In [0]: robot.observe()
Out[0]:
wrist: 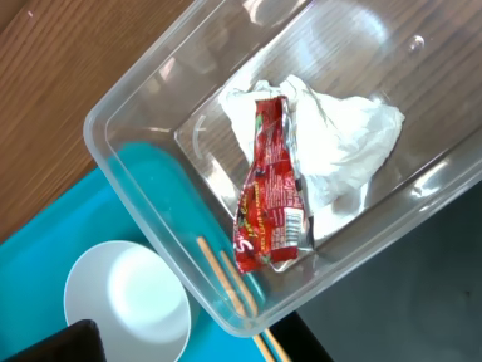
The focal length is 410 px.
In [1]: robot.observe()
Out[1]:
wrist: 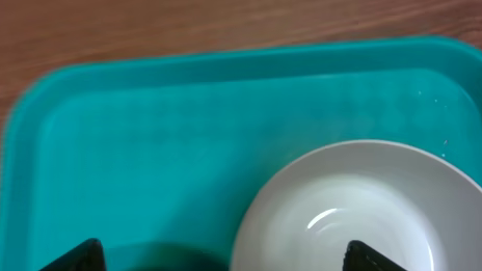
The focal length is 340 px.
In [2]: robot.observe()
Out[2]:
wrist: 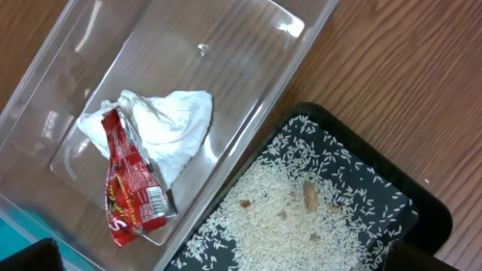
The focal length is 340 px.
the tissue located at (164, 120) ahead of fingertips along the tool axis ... 0.25 m
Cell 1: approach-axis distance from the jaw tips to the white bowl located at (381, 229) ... 0.08 m
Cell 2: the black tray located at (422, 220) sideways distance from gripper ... 0.20 m to the right
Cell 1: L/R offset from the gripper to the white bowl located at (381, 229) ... 0.09 m to the right
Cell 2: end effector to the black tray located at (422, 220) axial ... 0.20 m
